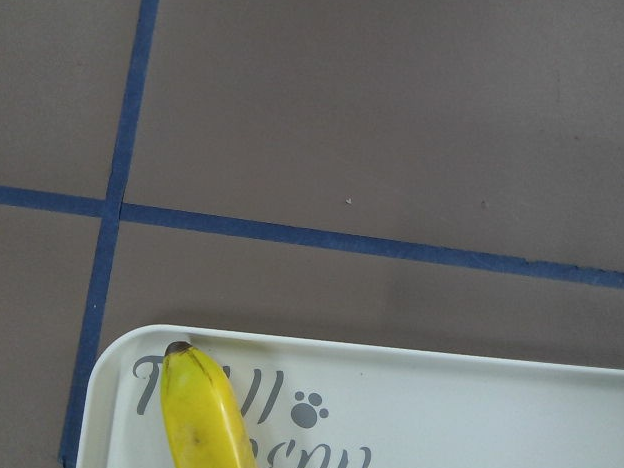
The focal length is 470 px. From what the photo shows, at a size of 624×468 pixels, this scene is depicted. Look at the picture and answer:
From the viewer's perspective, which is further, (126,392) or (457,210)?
(457,210)

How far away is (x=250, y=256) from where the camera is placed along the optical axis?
10.06 inches

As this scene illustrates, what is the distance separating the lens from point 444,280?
262 millimetres

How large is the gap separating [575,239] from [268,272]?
17.9 centimetres

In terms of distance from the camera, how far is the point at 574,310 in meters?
0.27

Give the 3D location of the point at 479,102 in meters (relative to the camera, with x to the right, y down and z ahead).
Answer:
(0.099, -0.078, 0.275)

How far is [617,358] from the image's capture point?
0.870ft

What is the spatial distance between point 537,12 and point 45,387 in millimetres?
353

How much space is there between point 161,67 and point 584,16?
0.846 ft

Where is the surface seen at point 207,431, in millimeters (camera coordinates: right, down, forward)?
(-47, 89, 210)

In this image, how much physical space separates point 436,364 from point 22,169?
24.8 centimetres

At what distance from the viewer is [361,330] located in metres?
0.26

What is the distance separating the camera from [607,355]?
0.27 metres

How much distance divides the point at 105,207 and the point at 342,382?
159 mm

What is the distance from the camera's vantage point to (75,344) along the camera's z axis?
0.24 meters

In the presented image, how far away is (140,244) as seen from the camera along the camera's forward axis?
25.2 centimetres

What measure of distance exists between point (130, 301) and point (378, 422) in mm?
147

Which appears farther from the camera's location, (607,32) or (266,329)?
(607,32)

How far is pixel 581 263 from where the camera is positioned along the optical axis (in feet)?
0.89

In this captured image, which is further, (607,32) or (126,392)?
(607,32)

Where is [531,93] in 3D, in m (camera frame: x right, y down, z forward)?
(0.131, -0.084, 0.279)
